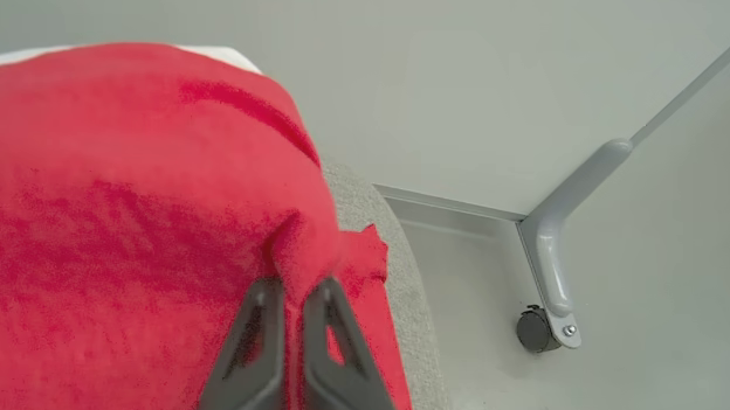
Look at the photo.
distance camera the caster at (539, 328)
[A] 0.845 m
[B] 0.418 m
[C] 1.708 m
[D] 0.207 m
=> A
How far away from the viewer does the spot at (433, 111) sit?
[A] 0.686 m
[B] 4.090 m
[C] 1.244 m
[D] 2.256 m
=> A
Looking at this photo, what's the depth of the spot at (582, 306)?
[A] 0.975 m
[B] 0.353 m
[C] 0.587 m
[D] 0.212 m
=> A
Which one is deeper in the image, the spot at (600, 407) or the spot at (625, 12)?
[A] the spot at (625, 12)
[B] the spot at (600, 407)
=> B
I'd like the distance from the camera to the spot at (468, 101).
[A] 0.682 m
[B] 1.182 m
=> A
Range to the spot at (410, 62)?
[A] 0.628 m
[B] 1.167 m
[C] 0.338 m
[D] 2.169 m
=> A
